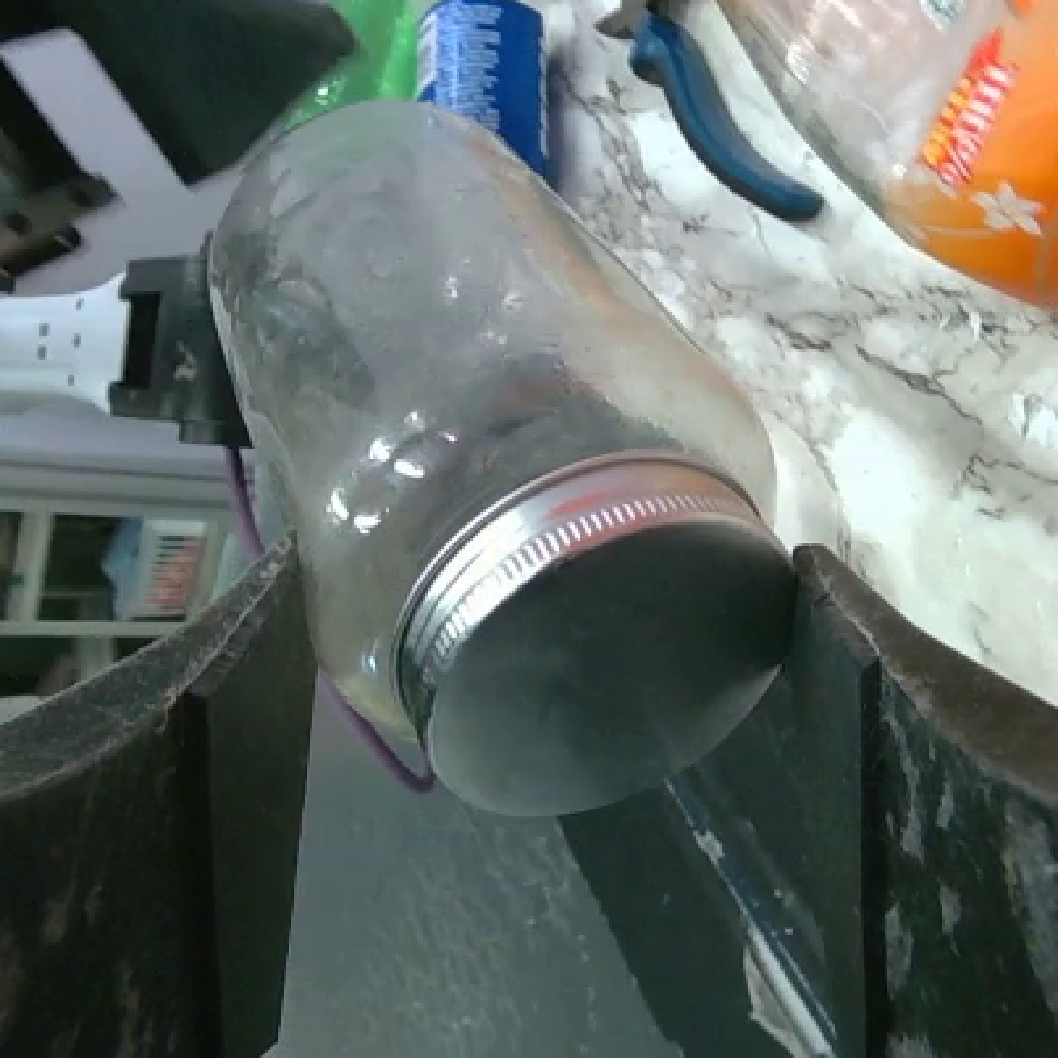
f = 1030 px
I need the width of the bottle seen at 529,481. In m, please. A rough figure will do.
Looks like 0.07 metres.
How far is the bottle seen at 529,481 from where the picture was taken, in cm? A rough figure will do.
The depth is 12 centimetres.
